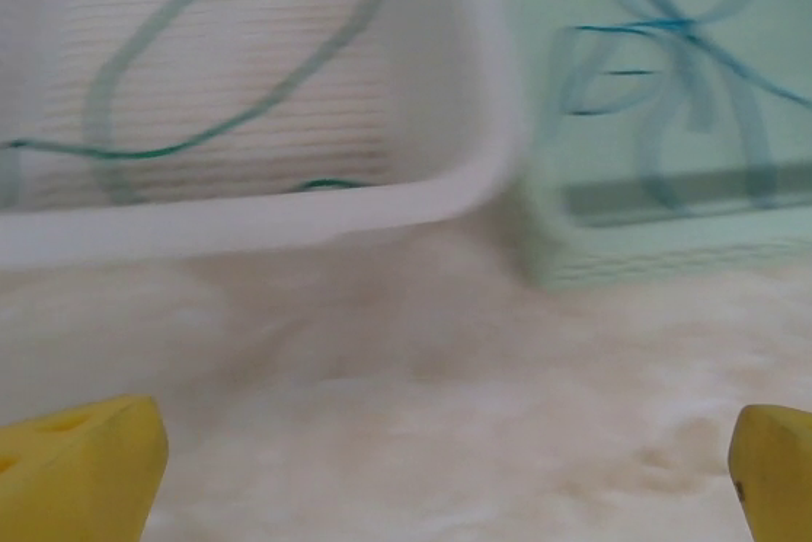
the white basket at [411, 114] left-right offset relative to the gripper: 1.9 cm to the left
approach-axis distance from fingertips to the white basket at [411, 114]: 21.7 cm
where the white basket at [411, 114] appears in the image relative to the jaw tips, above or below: above
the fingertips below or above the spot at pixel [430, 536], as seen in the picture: above
